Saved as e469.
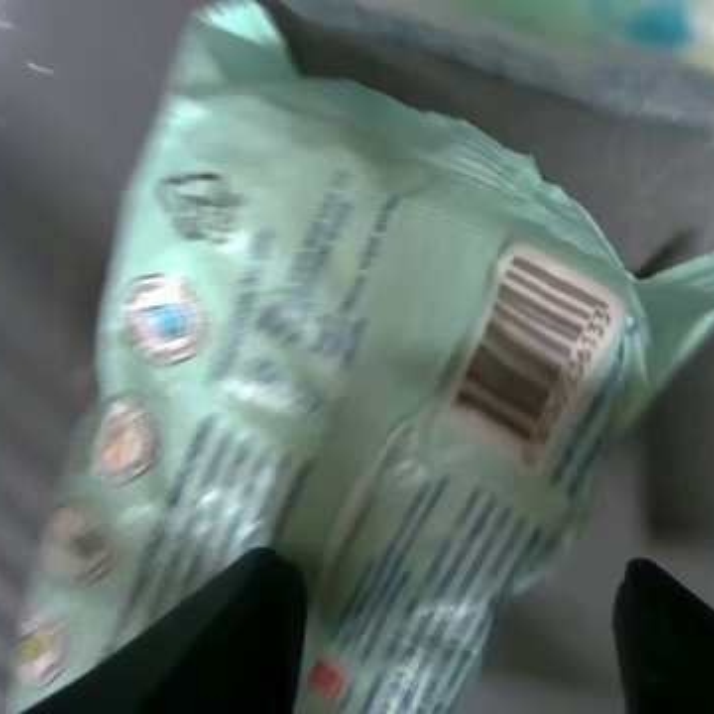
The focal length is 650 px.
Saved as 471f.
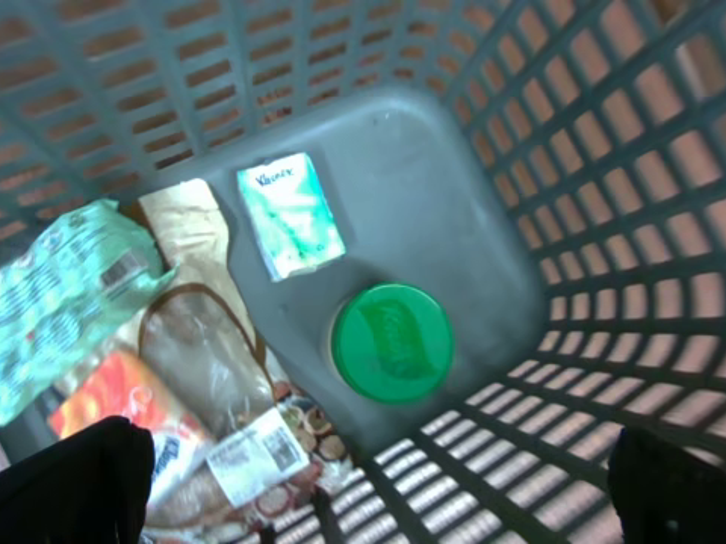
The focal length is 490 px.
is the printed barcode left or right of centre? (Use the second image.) Left.
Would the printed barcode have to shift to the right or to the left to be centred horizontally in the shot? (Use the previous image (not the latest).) Left.
